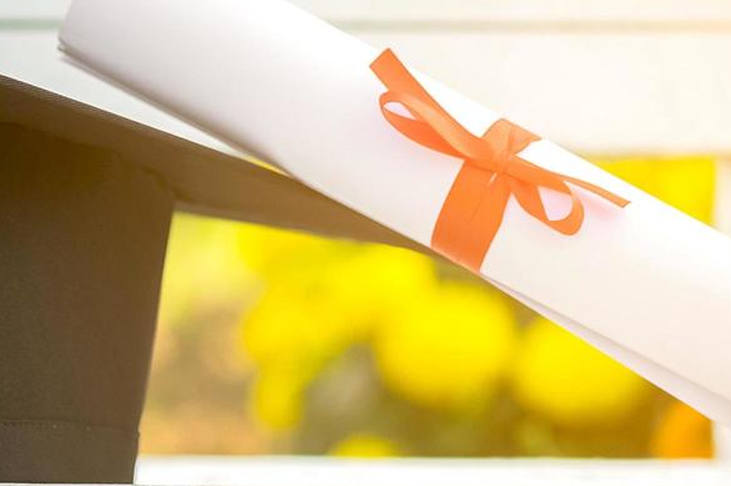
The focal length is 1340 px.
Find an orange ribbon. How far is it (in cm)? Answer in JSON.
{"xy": [478, 168], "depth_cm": 42.7}
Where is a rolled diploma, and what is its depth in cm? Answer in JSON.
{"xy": [583, 278], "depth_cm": 42.5}
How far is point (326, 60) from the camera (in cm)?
43.9
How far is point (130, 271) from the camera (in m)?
0.448
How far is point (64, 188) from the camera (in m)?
0.431
